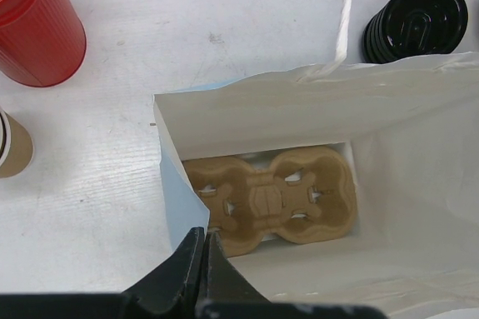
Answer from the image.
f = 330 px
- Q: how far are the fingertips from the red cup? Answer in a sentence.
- It's 25.1 cm.
